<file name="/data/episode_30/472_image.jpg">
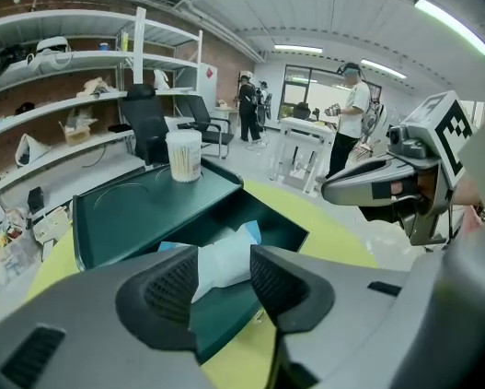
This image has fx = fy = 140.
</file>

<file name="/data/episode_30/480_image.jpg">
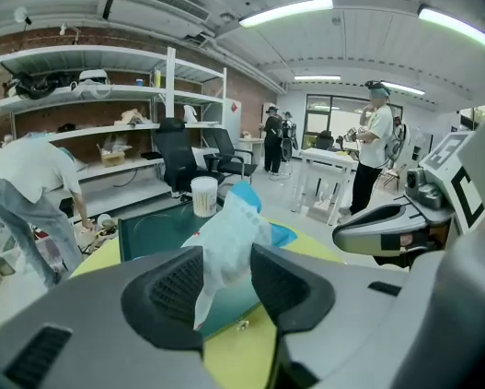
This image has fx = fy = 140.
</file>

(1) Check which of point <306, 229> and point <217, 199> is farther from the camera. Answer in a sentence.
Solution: My answer is point <306, 229>.
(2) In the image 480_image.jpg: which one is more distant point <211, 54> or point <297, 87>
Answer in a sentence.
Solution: That's point <297, 87>.
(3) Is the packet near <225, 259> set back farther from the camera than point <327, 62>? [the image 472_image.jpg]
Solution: nope
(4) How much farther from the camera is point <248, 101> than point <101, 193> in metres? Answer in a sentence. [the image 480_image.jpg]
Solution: Depth difference is 2.37 m.
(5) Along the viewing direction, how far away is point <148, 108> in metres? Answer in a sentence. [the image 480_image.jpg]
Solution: Its depth is about 1.67 m.
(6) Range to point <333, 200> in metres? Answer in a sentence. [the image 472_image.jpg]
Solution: It's 0.16 m away.
